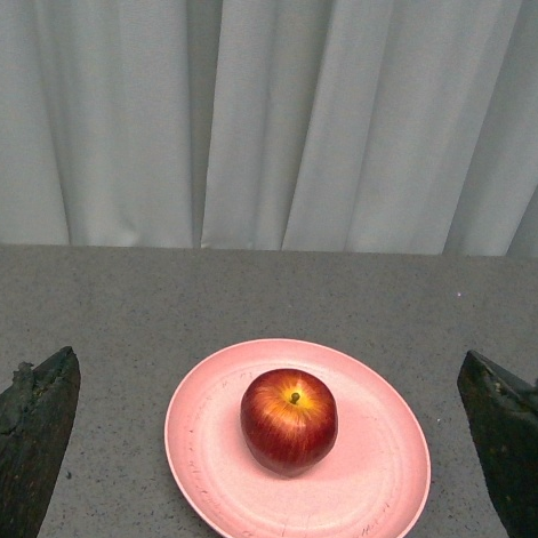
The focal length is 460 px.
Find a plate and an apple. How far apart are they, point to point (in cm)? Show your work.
Plate: pixel (362, 497), depth: about 36.6 cm
Apple: pixel (288, 414), depth: about 35.4 cm
Gap across the image: about 9.5 cm
Depth gap = 36.6 - 35.4 = 1.2 cm
Straight-line distance = sqrt(gap across the image^2 + depth gap^2) = sqrt(9.5^2 + 1.2^2) = 9.6 cm
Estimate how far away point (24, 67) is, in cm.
55.1
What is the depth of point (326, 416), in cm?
35.8
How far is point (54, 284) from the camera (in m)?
0.599
